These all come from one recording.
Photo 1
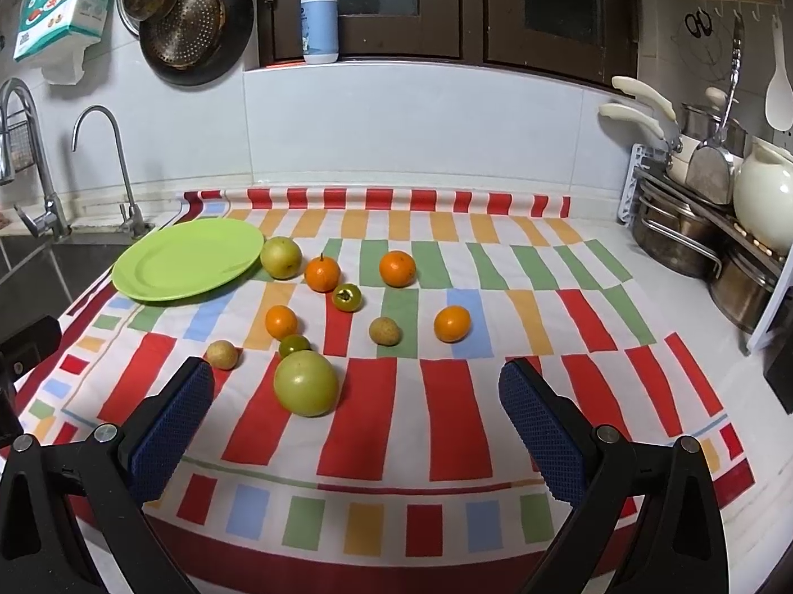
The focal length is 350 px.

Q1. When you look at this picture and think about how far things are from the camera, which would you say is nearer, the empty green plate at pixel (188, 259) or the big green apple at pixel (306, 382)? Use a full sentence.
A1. Out of the empty green plate at pixel (188, 259) and the big green apple at pixel (306, 382), closest to the camera is the big green apple.

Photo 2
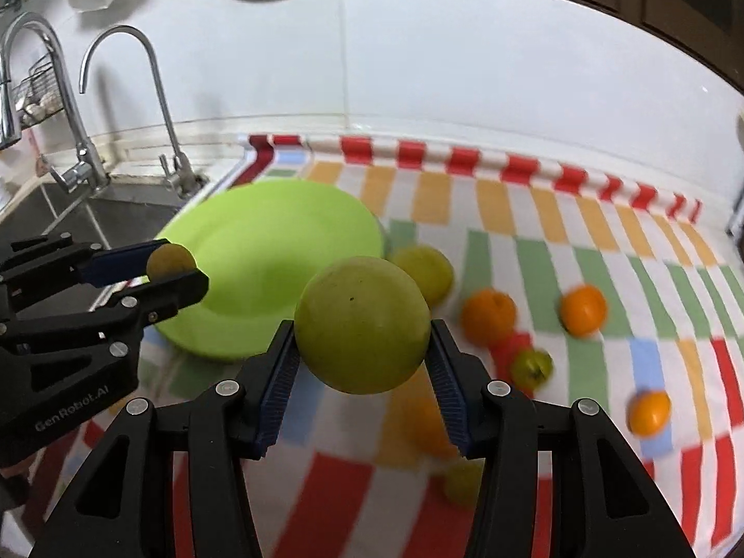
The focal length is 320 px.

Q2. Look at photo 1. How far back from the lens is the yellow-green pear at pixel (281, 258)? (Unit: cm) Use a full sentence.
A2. The camera's distance to the yellow-green pear at pixel (281, 258) comes out to 38.6 centimetres.

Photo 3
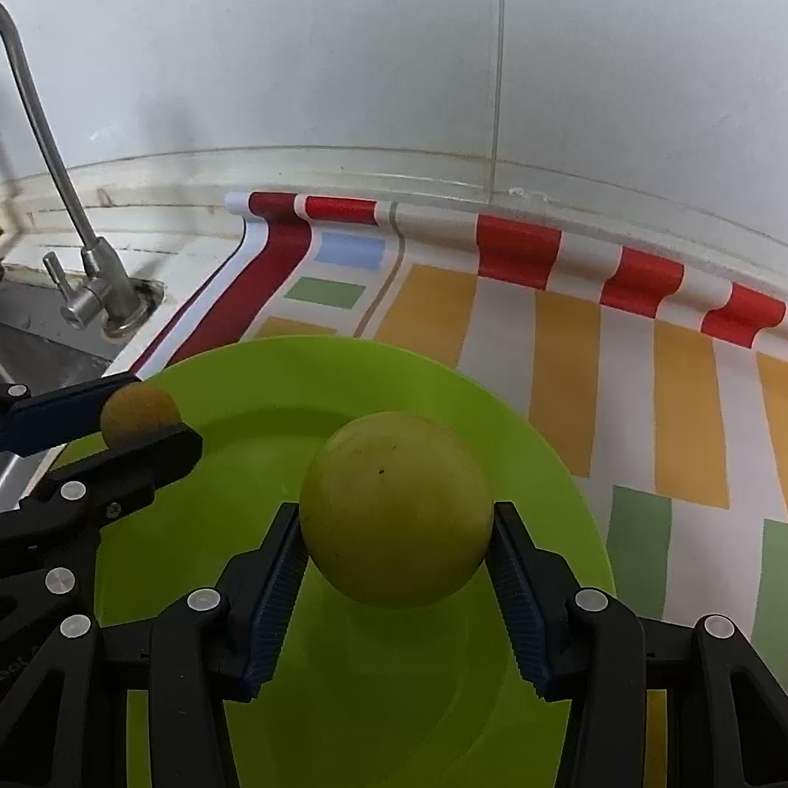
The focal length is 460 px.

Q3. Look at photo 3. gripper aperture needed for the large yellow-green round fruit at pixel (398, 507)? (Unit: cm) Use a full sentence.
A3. The width across the large yellow-green round fruit at pixel (398, 507) works out to 4.4 centimetres.

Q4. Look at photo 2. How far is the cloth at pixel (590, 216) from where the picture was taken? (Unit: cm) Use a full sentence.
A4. In camera coordinates, the cloth at pixel (590, 216) has a depth of 32.1 centimetres.

